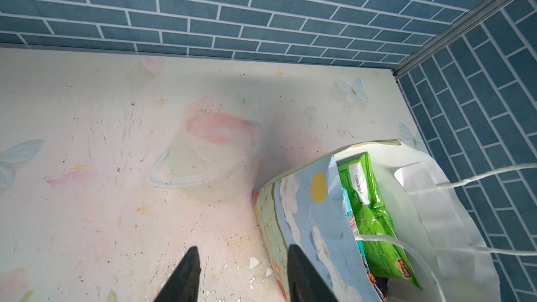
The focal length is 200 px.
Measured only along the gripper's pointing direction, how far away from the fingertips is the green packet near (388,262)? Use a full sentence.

In the pointing direction, the distance still to close between the jaws and the green packet near (388,262) is 10.1 centimeters.

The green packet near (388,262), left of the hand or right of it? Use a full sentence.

To reach the green packet near (388,262), the hand has to go right.

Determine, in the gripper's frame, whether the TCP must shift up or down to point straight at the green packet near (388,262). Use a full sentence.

In the gripper frame, pointing straight at the green packet near (388,262) requires the gripper to move down.

